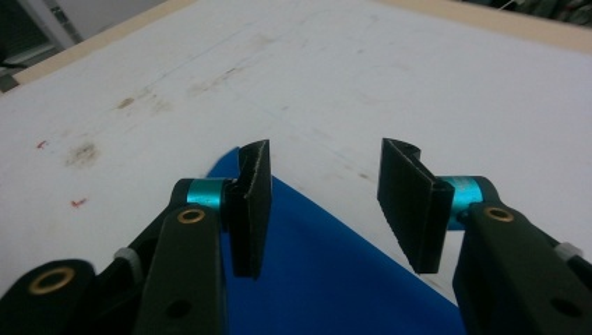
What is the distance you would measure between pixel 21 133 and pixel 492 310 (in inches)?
15.13

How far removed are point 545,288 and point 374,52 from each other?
10.74 inches

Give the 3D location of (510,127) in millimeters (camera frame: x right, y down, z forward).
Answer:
(149, -27, 209)

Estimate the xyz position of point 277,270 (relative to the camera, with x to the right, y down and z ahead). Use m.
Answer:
(-0.010, 0.056, 0.165)

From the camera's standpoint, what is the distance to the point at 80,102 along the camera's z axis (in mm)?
308

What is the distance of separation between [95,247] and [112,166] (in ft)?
0.23

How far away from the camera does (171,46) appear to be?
0.35m

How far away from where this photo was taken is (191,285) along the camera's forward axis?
0.05m

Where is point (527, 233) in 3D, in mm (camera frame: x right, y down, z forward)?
(50, 14, 65)

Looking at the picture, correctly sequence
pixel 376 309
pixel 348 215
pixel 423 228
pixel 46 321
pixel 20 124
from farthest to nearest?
1. pixel 20 124
2. pixel 348 215
3. pixel 376 309
4. pixel 423 228
5. pixel 46 321

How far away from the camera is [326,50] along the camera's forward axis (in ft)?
0.99

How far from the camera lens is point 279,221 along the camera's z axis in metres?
0.18

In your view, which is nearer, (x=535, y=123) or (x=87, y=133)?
(x=535, y=123)

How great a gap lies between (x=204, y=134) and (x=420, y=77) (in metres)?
0.19

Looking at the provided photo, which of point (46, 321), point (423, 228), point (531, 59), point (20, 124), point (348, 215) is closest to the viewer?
point (46, 321)

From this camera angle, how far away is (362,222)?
0.592 feet

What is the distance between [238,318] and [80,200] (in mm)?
159

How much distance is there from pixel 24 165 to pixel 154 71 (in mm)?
146

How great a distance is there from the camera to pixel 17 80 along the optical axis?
0.36 metres

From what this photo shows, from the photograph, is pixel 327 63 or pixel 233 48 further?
pixel 233 48

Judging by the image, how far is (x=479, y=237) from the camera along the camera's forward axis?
67mm

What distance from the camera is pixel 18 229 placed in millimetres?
215

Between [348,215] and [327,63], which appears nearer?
[348,215]
